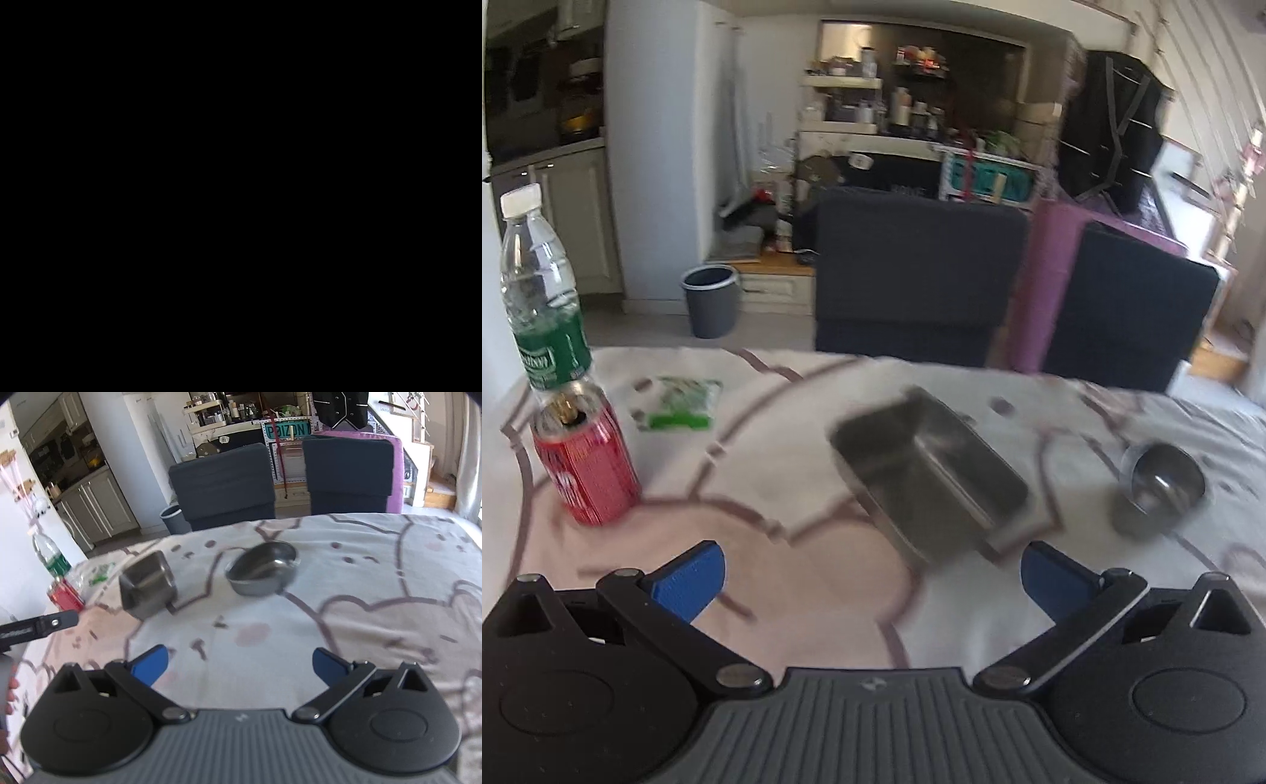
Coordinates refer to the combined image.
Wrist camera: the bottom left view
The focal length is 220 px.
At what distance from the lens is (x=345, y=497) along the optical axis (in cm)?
81.5

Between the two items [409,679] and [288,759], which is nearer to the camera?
[288,759]

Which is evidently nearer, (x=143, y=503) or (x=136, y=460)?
(x=136, y=460)

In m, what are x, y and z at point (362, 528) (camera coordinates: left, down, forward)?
(-0.253, -0.142, 0.401)

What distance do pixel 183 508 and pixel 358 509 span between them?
75.4cm

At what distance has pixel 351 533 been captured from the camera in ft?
1.308

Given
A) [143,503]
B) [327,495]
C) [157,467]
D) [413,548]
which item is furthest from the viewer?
[143,503]

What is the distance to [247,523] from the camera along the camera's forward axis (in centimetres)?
48.6

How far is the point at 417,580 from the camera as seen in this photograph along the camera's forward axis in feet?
0.960

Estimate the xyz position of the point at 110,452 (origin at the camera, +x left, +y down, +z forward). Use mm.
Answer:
(1227, -1349, 1511)

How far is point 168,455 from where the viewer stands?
190.5cm

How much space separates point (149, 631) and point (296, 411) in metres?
1.976

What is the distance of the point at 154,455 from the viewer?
1.704m

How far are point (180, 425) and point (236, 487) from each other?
1777mm

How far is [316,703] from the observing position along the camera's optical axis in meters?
0.060

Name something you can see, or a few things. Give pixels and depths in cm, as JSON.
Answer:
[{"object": "round bowl", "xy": [262, 568], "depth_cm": 37.5}]

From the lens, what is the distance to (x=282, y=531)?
434 millimetres

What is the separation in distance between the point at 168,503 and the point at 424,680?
2317 mm
